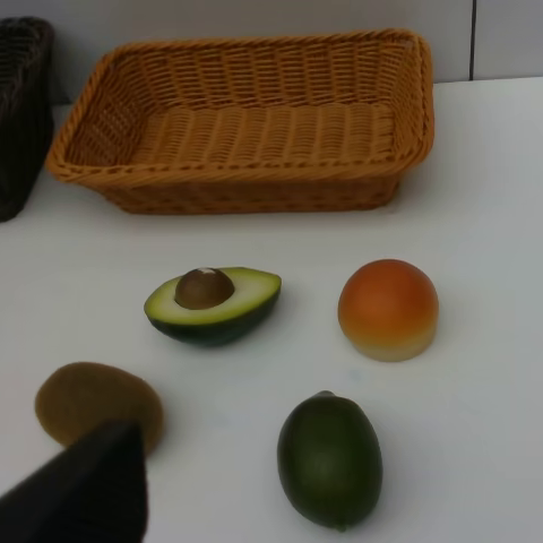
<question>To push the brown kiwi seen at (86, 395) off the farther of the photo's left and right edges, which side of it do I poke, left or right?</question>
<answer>left</answer>
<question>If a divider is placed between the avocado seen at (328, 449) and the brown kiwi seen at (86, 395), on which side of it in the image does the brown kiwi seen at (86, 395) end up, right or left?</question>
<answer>left</answer>
